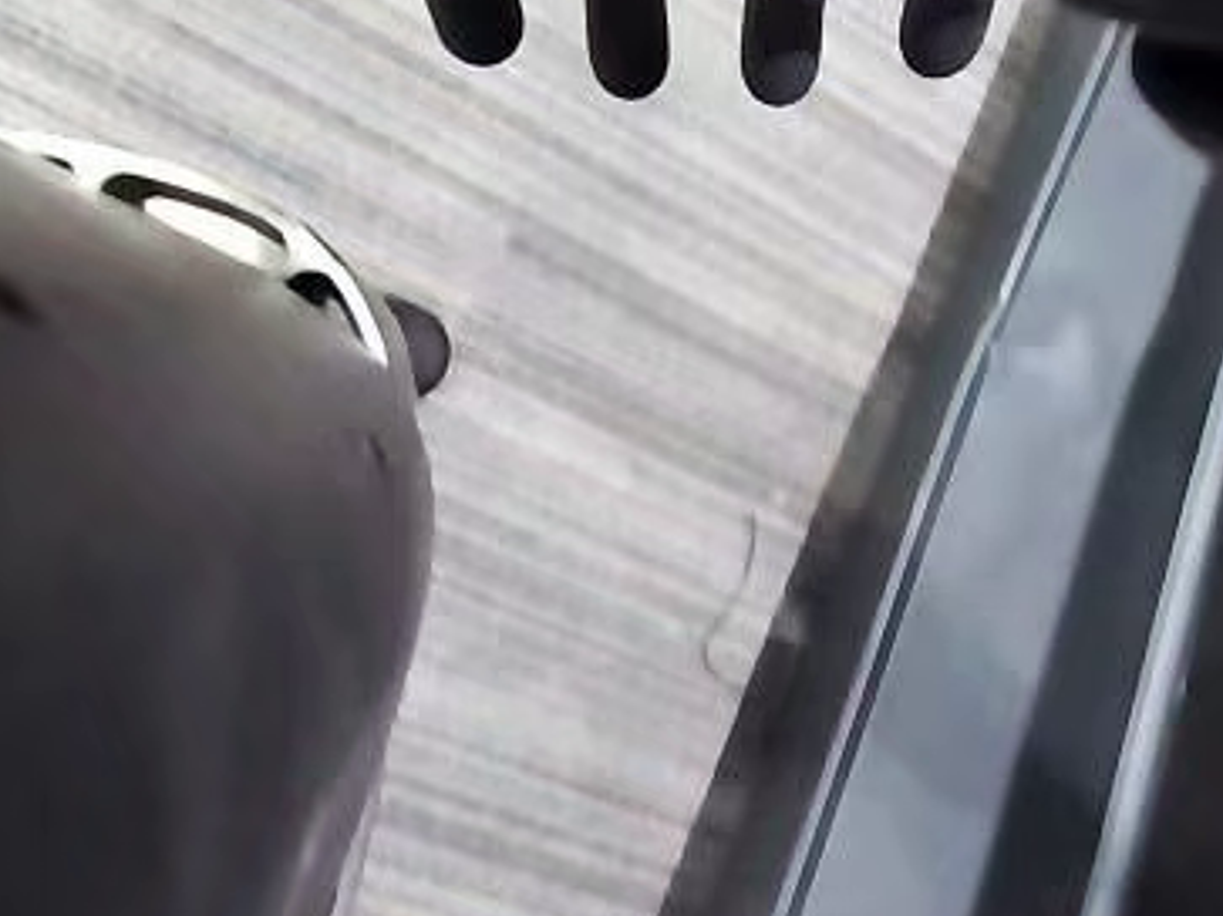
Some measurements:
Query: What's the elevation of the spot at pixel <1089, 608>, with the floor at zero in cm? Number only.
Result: 13.8
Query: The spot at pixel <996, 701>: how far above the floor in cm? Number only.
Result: 13.9
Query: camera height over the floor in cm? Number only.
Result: 61.8
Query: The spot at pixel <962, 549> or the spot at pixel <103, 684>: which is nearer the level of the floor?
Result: spot at pixel <962, 549>
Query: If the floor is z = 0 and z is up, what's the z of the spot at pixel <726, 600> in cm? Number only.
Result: 0.0
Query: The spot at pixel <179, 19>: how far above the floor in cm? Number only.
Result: 0.0
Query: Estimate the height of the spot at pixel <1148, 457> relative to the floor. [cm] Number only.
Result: 13.6
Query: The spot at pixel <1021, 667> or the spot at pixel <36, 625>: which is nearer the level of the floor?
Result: spot at pixel <1021, 667>
